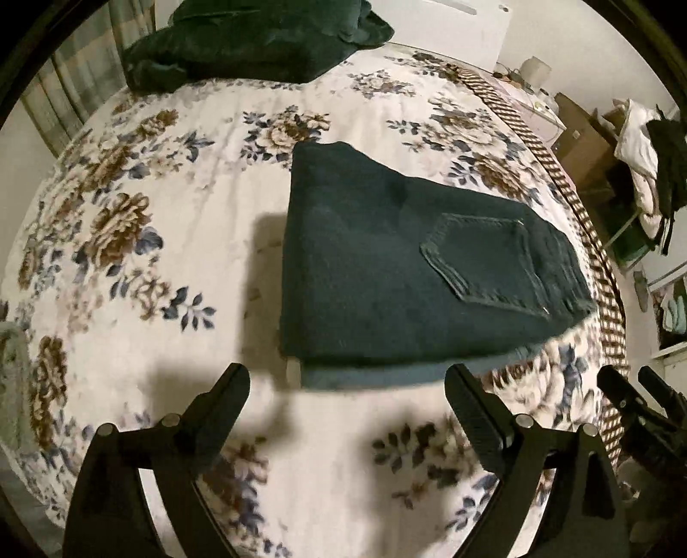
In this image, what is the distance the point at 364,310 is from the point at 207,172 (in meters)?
0.399

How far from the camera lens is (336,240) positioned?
0.583 ft

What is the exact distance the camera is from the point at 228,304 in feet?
1.022

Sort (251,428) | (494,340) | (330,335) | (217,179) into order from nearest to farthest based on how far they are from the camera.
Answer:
(330,335)
(494,340)
(251,428)
(217,179)

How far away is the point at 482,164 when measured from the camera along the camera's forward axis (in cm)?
47.4

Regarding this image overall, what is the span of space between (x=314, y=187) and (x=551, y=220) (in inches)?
21.31

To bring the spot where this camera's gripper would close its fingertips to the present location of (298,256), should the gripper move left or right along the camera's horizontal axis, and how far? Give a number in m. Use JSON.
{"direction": "left", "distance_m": 0.031}

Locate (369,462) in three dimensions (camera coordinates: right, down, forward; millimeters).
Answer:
(29, 205, 264)

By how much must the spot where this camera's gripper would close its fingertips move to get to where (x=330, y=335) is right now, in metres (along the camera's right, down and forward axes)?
(-0.008, -0.010, 0.015)

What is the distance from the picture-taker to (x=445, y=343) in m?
0.163

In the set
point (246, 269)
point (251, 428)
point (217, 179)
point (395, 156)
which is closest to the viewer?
point (251, 428)

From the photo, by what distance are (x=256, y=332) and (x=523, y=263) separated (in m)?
0.304

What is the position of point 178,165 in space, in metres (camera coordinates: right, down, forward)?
(-0.312, -0.232, 0.376)

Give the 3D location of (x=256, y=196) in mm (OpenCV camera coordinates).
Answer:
(-138, -145, 371)

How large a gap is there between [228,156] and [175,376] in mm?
373

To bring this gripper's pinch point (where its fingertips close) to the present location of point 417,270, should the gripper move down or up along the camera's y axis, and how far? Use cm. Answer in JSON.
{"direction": "up", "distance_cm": 4.9}

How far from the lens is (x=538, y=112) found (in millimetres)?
836

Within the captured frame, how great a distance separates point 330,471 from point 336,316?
0.225 m

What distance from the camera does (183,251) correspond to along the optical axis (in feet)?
1.069

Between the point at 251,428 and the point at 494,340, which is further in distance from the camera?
the point at 251,428

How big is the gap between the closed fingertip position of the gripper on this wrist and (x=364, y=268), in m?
0.066

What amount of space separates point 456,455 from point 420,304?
9.69 inches

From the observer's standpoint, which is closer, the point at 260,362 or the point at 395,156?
the point at 260,362

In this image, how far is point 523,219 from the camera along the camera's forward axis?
23.1cm

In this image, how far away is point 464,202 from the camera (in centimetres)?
23.1

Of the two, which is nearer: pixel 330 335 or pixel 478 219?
pixel 330 335

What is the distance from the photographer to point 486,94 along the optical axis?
2.139 feet
